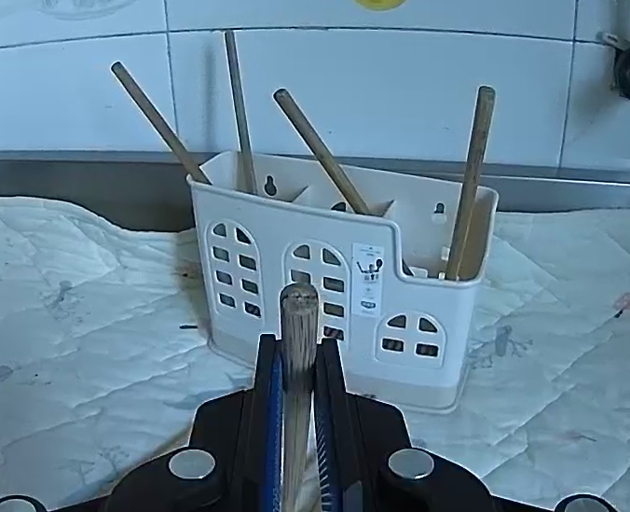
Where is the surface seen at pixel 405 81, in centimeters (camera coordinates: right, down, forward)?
(7.3, -13.6, 43.4)

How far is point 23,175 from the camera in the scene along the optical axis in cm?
50.3

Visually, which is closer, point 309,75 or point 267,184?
point 267,184

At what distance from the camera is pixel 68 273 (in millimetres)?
515

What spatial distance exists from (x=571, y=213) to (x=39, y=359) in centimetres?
44.2

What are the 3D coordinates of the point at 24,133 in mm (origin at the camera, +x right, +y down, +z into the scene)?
(-287, -117, 507)

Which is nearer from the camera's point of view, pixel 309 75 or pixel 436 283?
pixel 436 283

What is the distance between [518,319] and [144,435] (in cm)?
30.3

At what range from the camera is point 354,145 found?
0.468 meters

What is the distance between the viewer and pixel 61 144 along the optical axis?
507 mm

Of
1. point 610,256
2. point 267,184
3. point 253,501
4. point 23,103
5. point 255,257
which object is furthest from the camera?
point 23,103

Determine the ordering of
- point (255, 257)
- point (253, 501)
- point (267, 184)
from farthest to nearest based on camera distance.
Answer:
point (267, 184) → point (255, 257) → point (253, 501)

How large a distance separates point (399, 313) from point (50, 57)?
38.0 cm

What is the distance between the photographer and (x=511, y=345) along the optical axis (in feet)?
1.407

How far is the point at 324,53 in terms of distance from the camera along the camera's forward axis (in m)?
0.431

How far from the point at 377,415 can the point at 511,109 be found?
0.391 m

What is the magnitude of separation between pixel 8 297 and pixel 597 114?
0.549 meters

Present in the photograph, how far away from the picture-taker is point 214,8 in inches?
16.63

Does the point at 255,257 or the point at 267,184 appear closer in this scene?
the point at 255,257

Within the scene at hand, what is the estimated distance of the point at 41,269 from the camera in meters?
0.518

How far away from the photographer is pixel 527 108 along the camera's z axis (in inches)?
16.89

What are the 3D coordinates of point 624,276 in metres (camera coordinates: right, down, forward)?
(0.270, 0.022, 0.449)

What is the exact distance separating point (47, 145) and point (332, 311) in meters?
0.340
